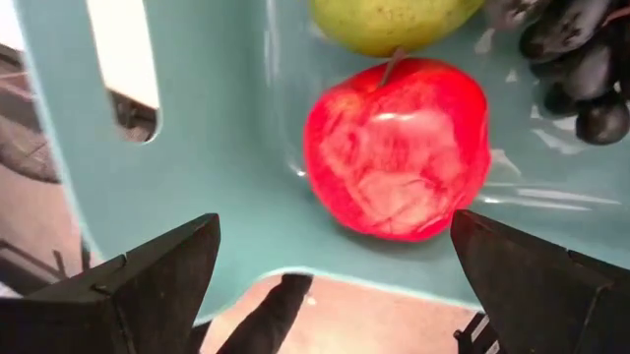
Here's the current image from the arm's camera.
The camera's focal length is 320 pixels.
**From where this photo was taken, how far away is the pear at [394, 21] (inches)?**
4.2 in.

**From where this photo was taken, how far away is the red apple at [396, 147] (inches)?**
4.7 in.

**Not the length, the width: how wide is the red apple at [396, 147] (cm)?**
7.6 cm.

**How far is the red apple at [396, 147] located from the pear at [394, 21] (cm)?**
4.4 cm.

